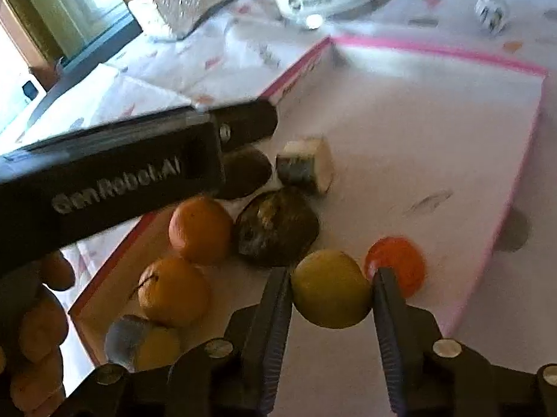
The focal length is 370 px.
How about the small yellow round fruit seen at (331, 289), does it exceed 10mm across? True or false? true
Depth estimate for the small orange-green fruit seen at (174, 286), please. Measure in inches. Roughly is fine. 7in
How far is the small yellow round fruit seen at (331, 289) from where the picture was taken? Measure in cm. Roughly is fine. 11cm
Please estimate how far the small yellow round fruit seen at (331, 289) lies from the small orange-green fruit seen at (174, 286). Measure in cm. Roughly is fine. 11cm
